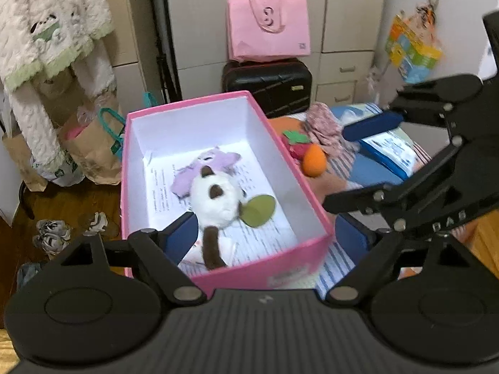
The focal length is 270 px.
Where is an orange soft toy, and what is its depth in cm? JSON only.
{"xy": [314, 160], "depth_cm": 43.0}
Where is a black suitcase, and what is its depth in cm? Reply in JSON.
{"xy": [266, 84], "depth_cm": 101.0}
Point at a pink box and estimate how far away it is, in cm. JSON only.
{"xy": [289, 184], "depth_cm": 34.0}
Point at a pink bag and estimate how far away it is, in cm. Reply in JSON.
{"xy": [267, 28], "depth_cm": 96.1}
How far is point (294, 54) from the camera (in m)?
1.015
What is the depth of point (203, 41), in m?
1.033
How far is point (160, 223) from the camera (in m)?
0.364
